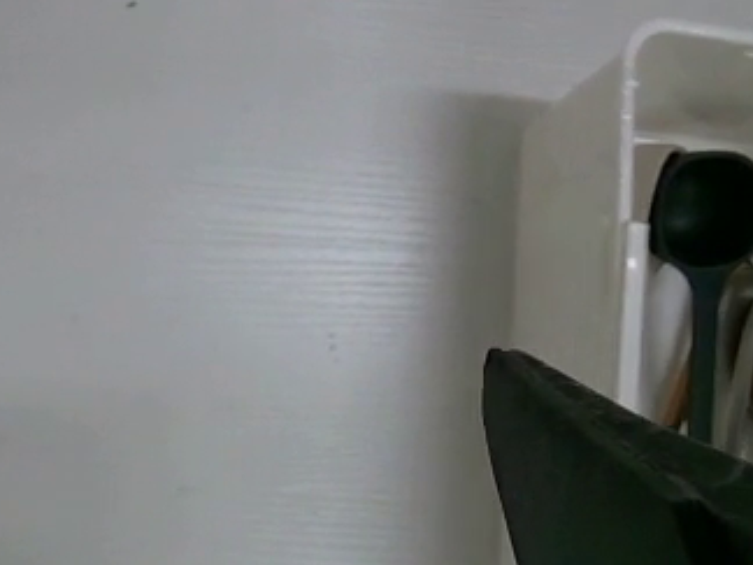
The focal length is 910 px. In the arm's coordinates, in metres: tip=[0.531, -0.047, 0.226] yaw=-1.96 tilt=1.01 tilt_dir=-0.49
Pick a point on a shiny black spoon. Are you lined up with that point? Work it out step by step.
Shiny black spoon: at (710, 210)
Where the gripper would land, going straight down: (150, 371)
Offset right in the image ~ 0.209 m
Offset up in the image ~ 0.060 m
Image right, in the arm's axes = (cos(yaw), sin(yaw)) = (cos(-1.96), sin(-1.96)) = (-0.379, -0.925)
Image up, in the arm's axes = (-sin(yaw), cos(yaw)) = (0.925, -0.379)
Move = offset right * image right + offset up * image up = 0.209 * (-0.379, -0.925) + 0.060 * (0.925, -0.379) = (-0.024, -0.216) m
Goal = tip + move = (0.531, -0.047) + (-0.024, -0.216) = (0.507, -0.263) m
Distance to move = sqrt((-0.024)**2 + (-0.216)**2) = 0.217 m
Lined up (within 0.02 m)? 0.217 >= 0.02, so no
